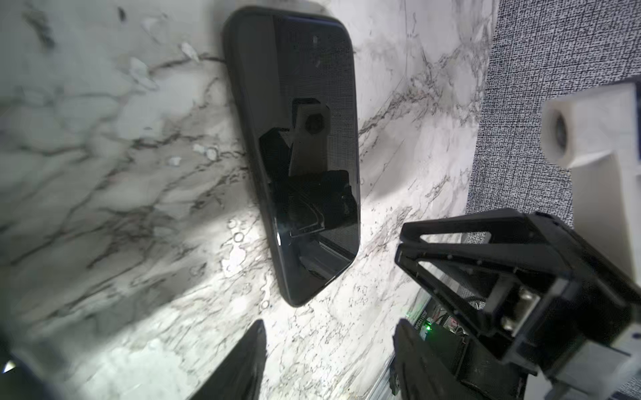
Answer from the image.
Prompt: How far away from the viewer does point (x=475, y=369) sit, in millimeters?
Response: 320 millimeters

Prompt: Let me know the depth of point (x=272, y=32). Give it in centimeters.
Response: 9.7 centimeters

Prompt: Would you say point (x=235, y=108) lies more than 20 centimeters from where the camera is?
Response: no

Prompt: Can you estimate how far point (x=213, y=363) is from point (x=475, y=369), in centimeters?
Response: 36.6 centimeters

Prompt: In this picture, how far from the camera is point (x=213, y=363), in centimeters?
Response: 11.9 centimeters

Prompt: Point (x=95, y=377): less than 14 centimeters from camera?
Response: yes

